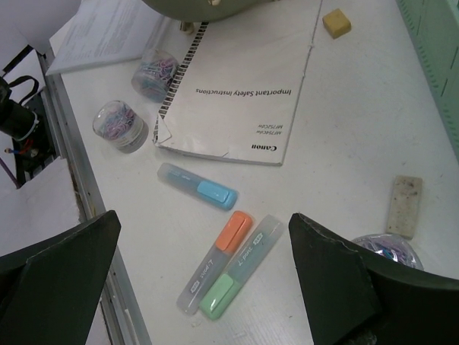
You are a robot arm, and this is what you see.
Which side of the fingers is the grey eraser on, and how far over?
My estimate is 6.7 inches to the right.

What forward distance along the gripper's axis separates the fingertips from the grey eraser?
Around 3.0 inches to go.

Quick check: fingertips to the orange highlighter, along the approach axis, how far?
About 2.2 inches, forward only.

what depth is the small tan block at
About 14.1 inches.

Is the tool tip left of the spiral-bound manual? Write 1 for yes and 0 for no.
1

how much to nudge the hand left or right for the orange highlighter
0.3 inches to the right to line up with the orange highlighter.

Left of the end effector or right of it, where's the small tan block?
Looks like right.

